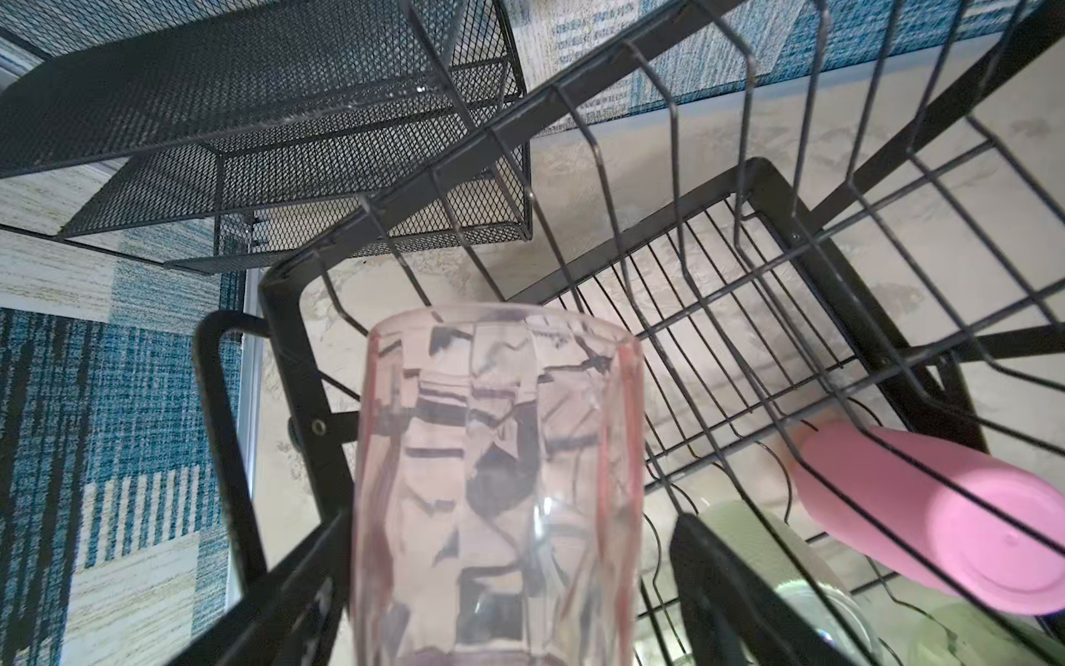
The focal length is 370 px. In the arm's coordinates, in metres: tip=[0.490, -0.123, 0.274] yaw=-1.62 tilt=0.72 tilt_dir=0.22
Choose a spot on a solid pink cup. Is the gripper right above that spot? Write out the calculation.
Solid pink cup: at (937, 507)
Going straight down, the gripper lands at: (508, 537)
Gap right in the picture ≈ 0.175 m
Gap up in the picture ≈ -0.012 m, ignoring height (the point only appears above the landing spot because of the viewpoint)
Picture right, in the arm's axes = (cos(yaw), sin(yaw)) = (cos(-1.62), sin(-1.62)) = (-0.049, -0.999)
Picture up, in the arm's axes = (-sin(yaw), cos(yaw)) = (0.999, -0.049)
Move = gap right * picture right + gap up * picture up = 0.175 * (-0.049, -0.999) + (-0.012) * (0.999, -0.049) = (-0.021, -0.174) m
Goal = tip + move = (0.490, -0.123) + (-0.021, -0.174) = (0.469, -0.297) m
Length of the move = sqrt((-0.021)^2 + (-0.174)^2) = 0.175 m
Lined up (within 0.02 m)? 0.175 >= 0.02, so no
